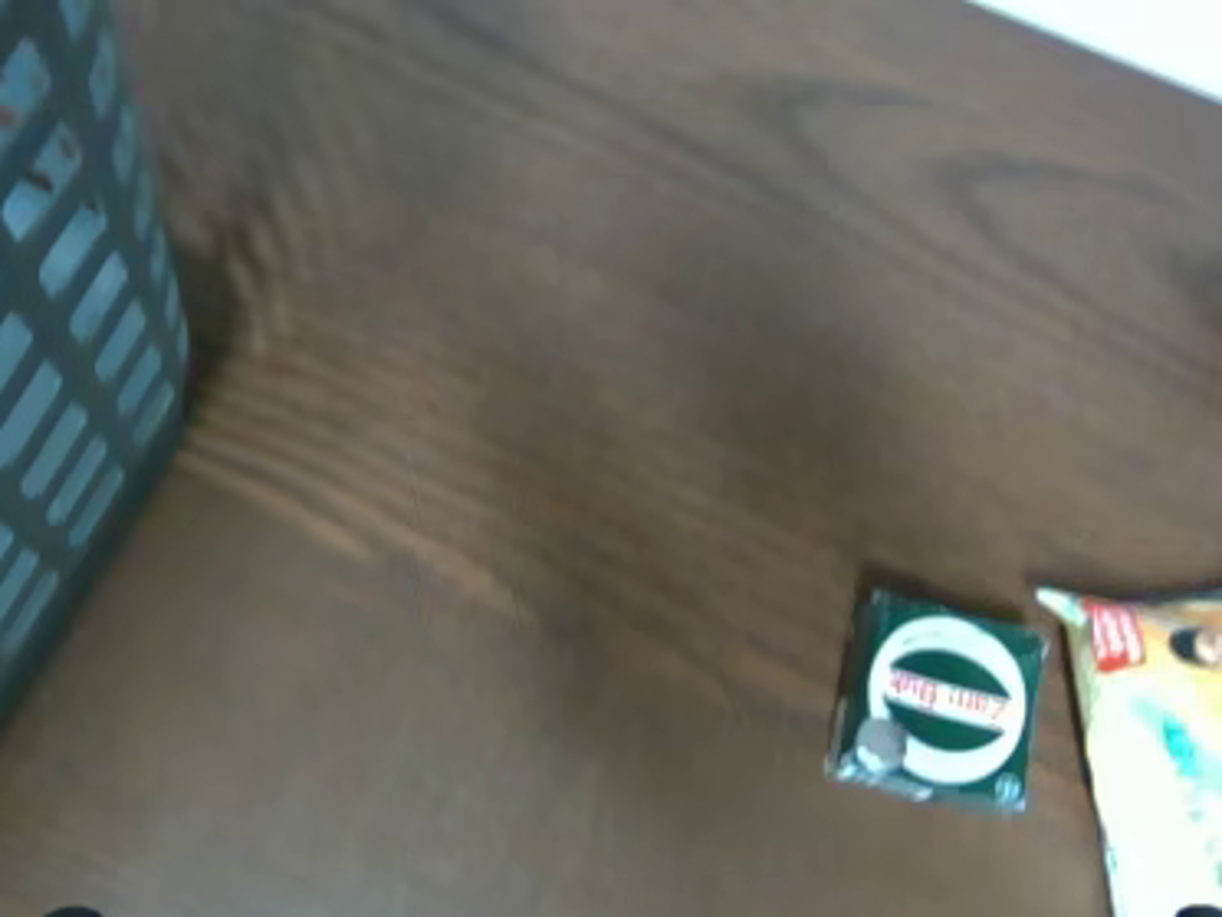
Does the green packet at x=941, y=668 surpass 0.04 m in width?
Options: Yes | No
Yes
